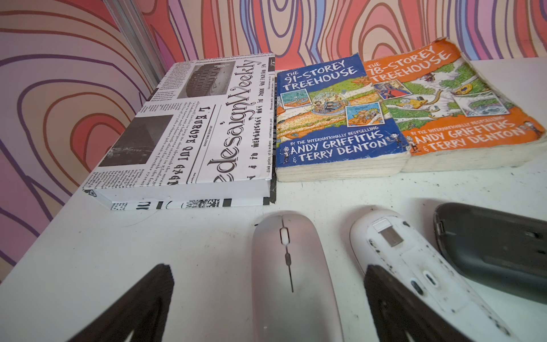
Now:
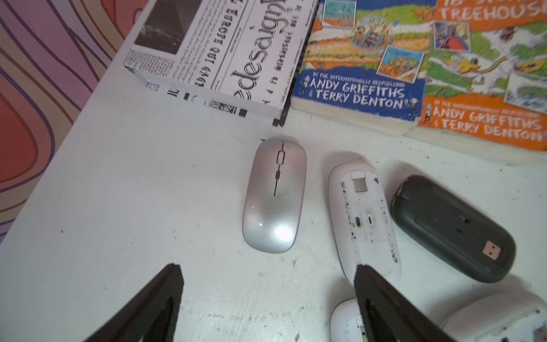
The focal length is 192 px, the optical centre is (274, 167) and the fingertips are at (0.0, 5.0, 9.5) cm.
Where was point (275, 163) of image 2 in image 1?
[280, 245]
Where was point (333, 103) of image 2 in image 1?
[320, 161]
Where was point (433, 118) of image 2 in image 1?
[420, 145]
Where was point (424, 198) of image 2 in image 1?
[471, 225]
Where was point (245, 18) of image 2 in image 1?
[215, 118]
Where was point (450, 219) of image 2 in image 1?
[520, 240]
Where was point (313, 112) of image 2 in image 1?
[303, 178]
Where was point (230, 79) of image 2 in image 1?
[208, 168]
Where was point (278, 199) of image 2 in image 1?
[299, 297]
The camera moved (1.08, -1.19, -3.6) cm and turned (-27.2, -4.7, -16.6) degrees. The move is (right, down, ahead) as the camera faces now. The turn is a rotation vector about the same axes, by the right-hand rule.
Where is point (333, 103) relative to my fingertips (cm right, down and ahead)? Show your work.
Match in image 1: (320, 161)
Lens distortion: small
Corrected for the turn = (320, 161) rotated by (27.2, 4.7, 16.6) degrees = (358, 80)
Disparity in x = 358 − 333 = 25 px
Pixels from centre = 358 − 274 = 84 px
Depth = (focal length × move right − pixels from centre × move ahead) / disparity = (192 × 1.08 − 84 × (-3.6)) / 25 = (207.36 − (-302.4)) / 25 = 509.76 / 25 = 20.4 cm
Right of the camera ≈ 6.3 cm
Down from the camera ≈ -6.4 cm
From the fingertips = (right, down, depth) − fingertips = (6.3, -6.4, 20.4) − (0.0, 5.0, 9.5) = (6.3, -11.4, 10.9) cm
Would closing now pinch that exact spot? no
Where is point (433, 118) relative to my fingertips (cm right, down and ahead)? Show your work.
Match in image 1: (420, 145)
Lens distortion: small
Corrected for the turn = (420, 145) rotated by (27.2, 4.7, 16.6) degrees = (483, 94)
Disparity in x = 483 − 433 = 50 px
Pixels from centre = 483 − 274 = 209 px
Depth = (focal length × move right − pixels from centre × move ahead) / disparity = (192 × 1.08 − 209 × (-3.6)) / 50 = (207.36 − (-752.4)) / 50 = 959.76 / 50 = 19.2 cm
Right of the camera ≈ 16.0 cm
Down from the camera ≈ -4.7 cm
From the fingertips = (right, down, depth) − fingertips = (16.0, -4.7, 19.2) − (0.0, 5.0, 9.5) = (16.0, -9.7, 9.7) cm
Would closing now pinch that exact spot? no
